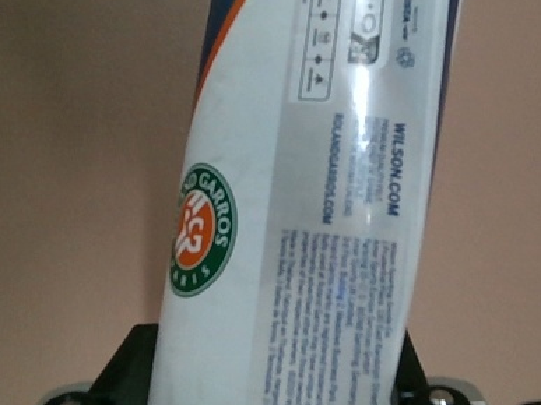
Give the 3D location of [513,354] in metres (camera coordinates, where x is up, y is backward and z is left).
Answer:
(-0.072, -0.257, -0.116)

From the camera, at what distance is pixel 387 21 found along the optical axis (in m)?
0.122

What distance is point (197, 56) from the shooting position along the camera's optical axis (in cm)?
24.5

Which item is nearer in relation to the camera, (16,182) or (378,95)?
(378,95)

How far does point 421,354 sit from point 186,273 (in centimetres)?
15.9

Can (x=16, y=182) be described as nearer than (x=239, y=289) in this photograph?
No

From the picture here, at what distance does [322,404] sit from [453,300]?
0.152 metres

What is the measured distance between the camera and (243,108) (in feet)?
0.416

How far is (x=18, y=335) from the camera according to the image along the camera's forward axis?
24.3 centimetres

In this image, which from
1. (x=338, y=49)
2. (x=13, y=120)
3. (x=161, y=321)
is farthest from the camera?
(x=13, y=120)

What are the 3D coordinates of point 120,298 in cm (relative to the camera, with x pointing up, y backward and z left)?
(-4.1, -24.5, 6.5)

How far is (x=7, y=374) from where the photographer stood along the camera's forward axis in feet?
0.799

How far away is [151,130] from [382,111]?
5.73 inches

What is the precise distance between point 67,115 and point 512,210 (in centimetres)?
21.1

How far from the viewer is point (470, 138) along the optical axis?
25.3 centimetres

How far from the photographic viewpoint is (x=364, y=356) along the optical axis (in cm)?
12.3

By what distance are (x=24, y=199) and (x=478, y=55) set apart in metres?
0.220

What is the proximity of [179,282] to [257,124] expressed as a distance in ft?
0.142

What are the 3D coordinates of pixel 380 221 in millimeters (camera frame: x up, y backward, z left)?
(-4, -123, -25)

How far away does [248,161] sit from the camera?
0.126 m

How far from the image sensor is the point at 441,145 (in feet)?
0.834

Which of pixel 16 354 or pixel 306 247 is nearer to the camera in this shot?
pixel 306 247

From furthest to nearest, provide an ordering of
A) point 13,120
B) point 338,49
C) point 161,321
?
point 13,120 → point 161,321 → point 338,49
